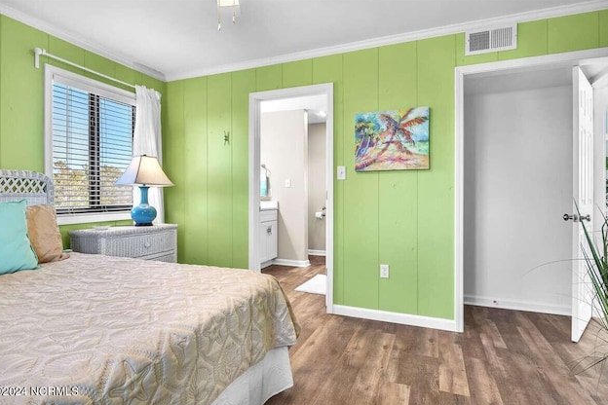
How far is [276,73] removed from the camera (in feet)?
10.8

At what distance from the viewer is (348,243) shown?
3056mm

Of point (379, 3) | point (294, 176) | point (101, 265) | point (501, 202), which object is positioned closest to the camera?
point (101, 265)

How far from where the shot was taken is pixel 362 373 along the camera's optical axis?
80.0 inches

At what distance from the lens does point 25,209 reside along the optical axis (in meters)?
2.02

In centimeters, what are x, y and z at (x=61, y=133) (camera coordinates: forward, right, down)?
(282, -207, -59)

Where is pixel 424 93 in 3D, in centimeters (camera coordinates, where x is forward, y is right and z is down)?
(278, 101, -91)

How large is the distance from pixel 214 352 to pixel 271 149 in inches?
175

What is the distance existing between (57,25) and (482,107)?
389 centimetres

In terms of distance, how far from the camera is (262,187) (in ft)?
17.4

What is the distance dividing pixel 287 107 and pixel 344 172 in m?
2.44

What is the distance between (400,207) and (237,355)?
1.99m

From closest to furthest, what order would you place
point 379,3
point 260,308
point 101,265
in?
point 260,308
point 101,265
point 379,3

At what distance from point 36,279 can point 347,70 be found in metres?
2.74

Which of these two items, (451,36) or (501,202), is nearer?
(451,36)

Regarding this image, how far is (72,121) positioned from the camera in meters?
2.91

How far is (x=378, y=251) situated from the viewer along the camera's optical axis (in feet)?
9.66

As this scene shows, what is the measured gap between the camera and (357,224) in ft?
9.91

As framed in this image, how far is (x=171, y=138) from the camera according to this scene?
12.5 ft

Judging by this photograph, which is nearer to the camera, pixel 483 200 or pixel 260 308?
pixel 260 308

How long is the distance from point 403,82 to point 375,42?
445mm

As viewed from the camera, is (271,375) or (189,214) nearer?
(271,375)

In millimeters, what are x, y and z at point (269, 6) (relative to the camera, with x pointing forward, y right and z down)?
(2372, -248, -1410)
